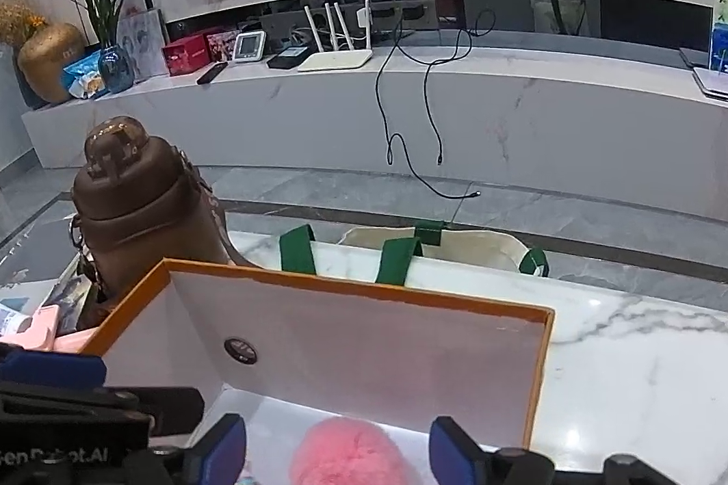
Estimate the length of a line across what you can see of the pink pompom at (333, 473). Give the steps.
Actual size ≈ 6.1 cm
Opposite edges: (289, 475), (408, 472)
Size in the image = √((408 − 289)² + (475 − 472)²) = 119 px
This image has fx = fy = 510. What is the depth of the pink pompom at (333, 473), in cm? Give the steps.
Depth = focal length × actual size / size in the image = 510 × 6.1 / 119 = 26.1 cm
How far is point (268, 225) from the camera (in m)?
1.32
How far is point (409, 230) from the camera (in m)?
0.59
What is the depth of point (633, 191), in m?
1.09
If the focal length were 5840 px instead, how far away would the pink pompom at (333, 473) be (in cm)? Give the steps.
Depth = focal length × actual size / size in the image = 5840 × 6.1 / 119 = 299.4 cm
